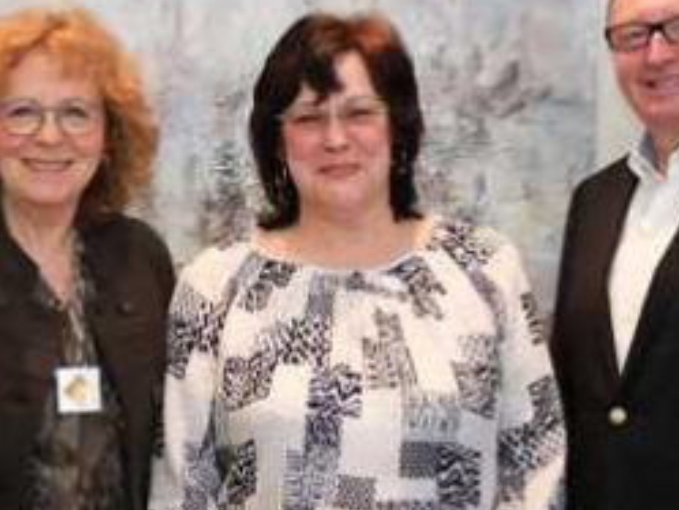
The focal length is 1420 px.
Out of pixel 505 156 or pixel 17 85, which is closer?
pixel 17 85

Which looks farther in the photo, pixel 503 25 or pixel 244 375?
pixel 503 25

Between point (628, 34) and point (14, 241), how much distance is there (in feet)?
2.82

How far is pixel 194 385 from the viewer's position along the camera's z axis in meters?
1.79

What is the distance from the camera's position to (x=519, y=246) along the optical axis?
2.34 metres

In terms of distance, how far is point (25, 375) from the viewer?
177cm

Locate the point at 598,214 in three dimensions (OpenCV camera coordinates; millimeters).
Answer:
(364, -56, 2050)

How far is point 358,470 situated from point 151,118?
0.58 metres

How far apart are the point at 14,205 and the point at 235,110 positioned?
21.2 inches

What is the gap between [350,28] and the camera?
73.1 inches

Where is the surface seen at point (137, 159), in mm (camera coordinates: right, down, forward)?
(-278, -130, 1960)

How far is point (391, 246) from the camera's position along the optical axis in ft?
6.15

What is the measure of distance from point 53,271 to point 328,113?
42 cm

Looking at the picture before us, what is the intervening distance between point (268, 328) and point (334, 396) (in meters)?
0.12

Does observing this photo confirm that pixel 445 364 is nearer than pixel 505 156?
Yes

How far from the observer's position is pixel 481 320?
1.83m

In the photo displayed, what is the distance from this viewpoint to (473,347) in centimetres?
181

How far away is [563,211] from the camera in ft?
7.71

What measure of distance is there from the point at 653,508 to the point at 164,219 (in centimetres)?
92

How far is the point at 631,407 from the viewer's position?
1.86 meters

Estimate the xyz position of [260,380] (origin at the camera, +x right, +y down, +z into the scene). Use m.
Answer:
(-0.10, 0.16, 1.77)
